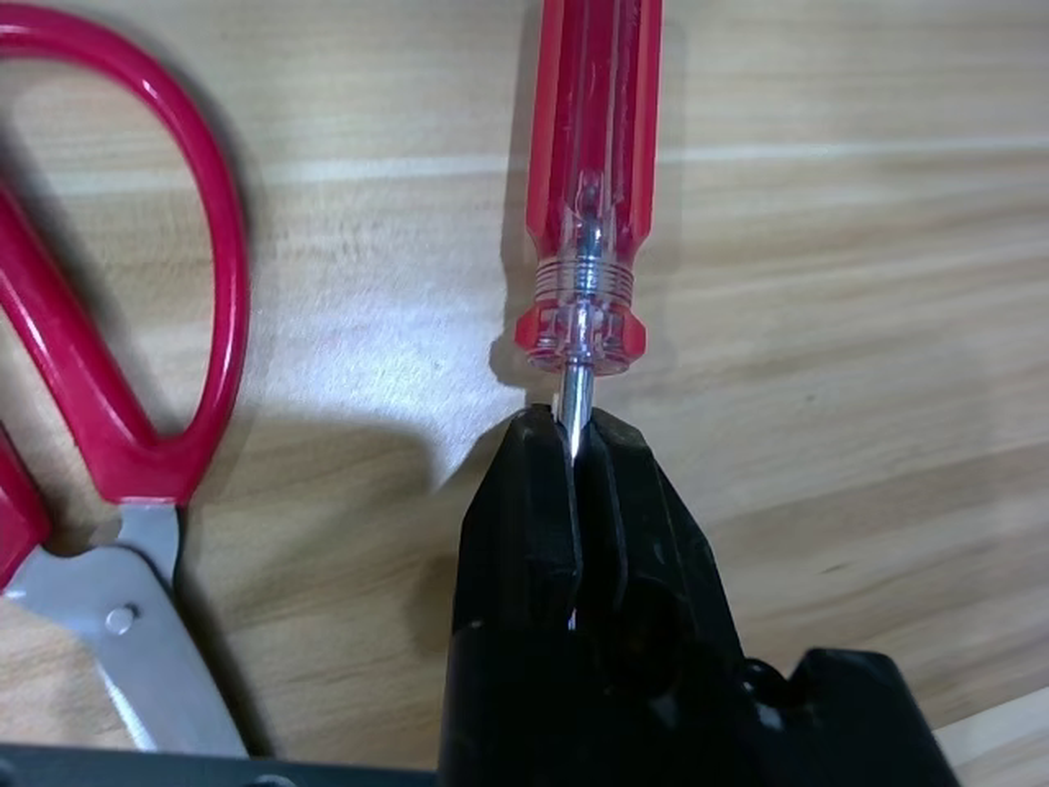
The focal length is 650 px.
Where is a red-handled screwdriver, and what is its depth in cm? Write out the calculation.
Pixel: (590, 154)
Edge pixels: (526, 221), (649, 228)
Apparent span = √((649 - 526)² + (228 - 221)²) = 123 px
True span ≈ 2.2 cm
Depth = focal length · true span / apparent span = 650 · 2.2 / 123 = 11.6 cm
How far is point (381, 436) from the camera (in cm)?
12.4
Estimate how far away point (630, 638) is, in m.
0.079
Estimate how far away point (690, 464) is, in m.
0.133
